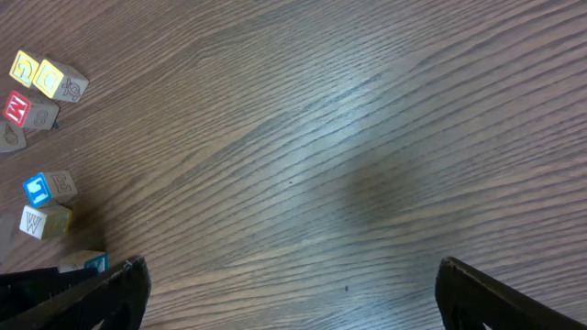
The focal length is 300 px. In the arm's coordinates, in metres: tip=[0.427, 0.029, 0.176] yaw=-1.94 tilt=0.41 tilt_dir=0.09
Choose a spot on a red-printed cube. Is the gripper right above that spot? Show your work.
Red-printed cube: pixel (16, 108)
Spot straight below the gripper: (329, 190)
Gap right in the image ≈ -0.323 m
Gap up in the image ≈ 0.078 m
Image right, in the arm's axes = (cos(yaw), sin(yaw)) = (cos(-1.94), sin(-1.94)) = (-0.361, -0.933)
Image up, in the arm's axes = (-sin(yaw), cos(yaw)) = (0.933, -0.361)
Move = gap right × image right + gap up × image up = -0.323 × (-0.361, -0.933) + 0.078 × (0.933, -0.361) = (0.189, 0.273) m
Target = tip + move = (0.427, 0.029) + (0.189, 0.273) = (0.616, 0.302) m
Length of the move = √(0.189² + 0.273²) = 0.332 m
Lined up (within 0.02 m)? 0.332 ≥ 0.02, so no
